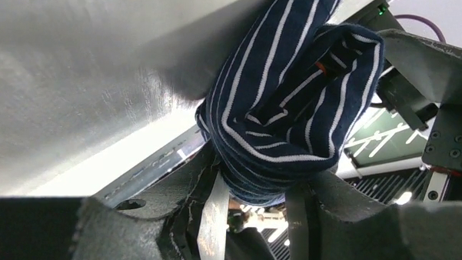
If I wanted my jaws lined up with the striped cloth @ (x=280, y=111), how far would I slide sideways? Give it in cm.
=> 0.7 centimetres to the right
